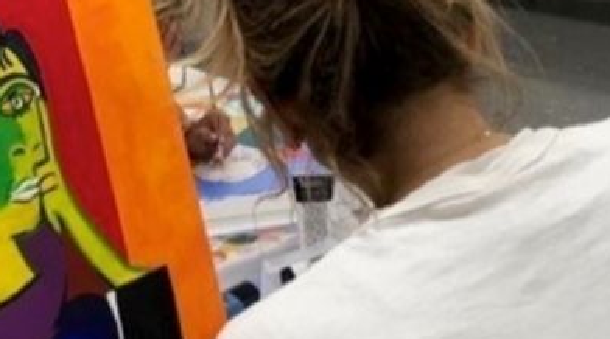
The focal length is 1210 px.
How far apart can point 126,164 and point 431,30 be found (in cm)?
37

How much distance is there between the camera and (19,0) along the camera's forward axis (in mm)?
1076

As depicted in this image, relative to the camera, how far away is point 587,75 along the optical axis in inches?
170

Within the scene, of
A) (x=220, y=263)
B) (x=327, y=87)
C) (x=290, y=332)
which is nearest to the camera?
(x=290, y=332)

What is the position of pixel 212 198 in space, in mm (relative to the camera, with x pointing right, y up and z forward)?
(-130, -40, 1703)

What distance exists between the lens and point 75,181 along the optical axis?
1105 millimetres

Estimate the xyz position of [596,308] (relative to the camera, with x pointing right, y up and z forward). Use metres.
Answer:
(0.19, -0.09, 0.79)

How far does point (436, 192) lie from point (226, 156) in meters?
1.01

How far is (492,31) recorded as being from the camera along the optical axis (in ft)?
3.19

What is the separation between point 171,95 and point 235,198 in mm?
495

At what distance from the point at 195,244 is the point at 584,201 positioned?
491 mm

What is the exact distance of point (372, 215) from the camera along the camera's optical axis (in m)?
0.92

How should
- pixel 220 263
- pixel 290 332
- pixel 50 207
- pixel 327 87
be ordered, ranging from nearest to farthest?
pixel 290 332 → pixel 327 87 → pixel 50 207 → pixel 220 263

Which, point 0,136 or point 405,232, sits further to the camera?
point 0,136

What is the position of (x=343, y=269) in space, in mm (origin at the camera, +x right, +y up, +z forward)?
(25, -66, 800)

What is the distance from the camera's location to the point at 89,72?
112 centimetres

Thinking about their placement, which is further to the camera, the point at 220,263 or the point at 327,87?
the point at 220,263

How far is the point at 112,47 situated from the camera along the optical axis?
114 cm

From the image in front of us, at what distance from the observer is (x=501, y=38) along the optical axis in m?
1.01

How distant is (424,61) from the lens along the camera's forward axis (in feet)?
3.00

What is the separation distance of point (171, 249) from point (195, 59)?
0.90ft

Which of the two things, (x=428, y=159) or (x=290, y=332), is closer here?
(x=290, y=332)

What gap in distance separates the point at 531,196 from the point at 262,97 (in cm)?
23
